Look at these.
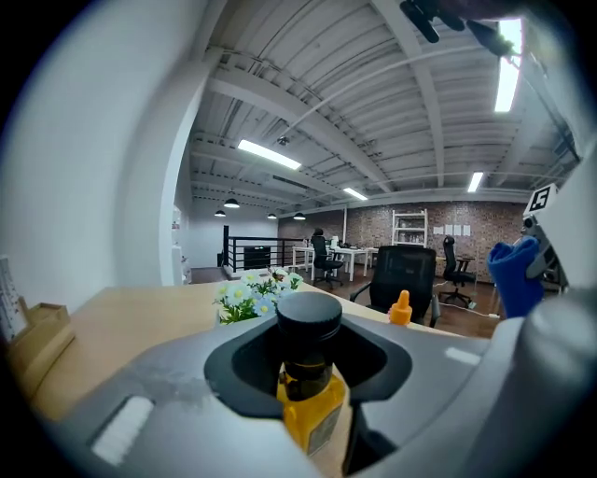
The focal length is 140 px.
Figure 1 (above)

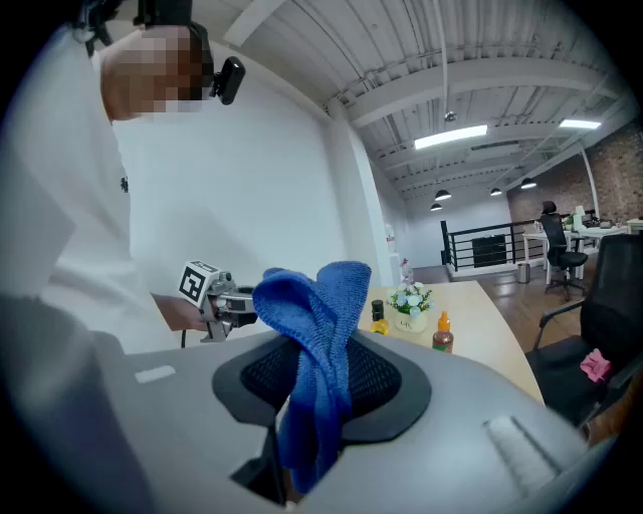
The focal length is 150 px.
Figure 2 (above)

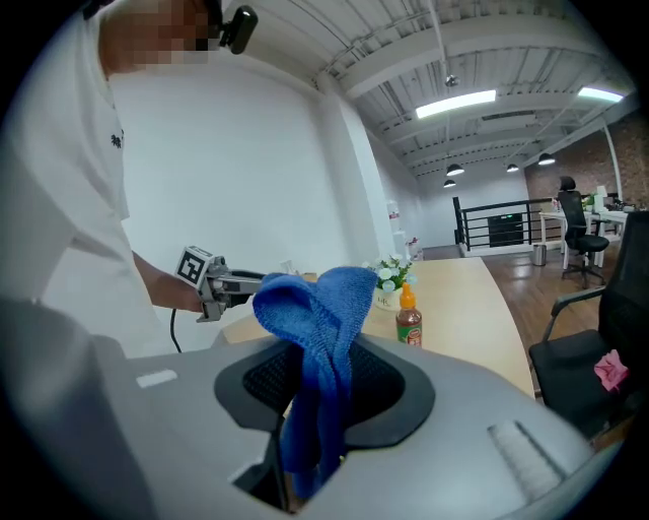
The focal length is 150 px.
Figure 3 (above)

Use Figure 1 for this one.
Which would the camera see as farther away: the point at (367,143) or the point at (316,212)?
The point at (316,212).
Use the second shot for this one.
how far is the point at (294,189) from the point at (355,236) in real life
0.76 metres.
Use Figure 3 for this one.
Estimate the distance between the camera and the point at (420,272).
0.73 metres.
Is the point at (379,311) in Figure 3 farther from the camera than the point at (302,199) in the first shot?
No.
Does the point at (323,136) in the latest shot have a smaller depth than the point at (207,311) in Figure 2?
No.
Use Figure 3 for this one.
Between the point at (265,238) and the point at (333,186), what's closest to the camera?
The point at (265,238).
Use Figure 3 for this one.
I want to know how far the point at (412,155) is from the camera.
3.85 metres.
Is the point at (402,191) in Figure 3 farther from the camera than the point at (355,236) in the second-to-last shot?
Yes.
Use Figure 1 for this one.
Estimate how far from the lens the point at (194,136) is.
2.02 metres.
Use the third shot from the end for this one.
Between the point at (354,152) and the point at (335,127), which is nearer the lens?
The point at (335,127).
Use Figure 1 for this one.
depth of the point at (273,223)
6.12 metres.
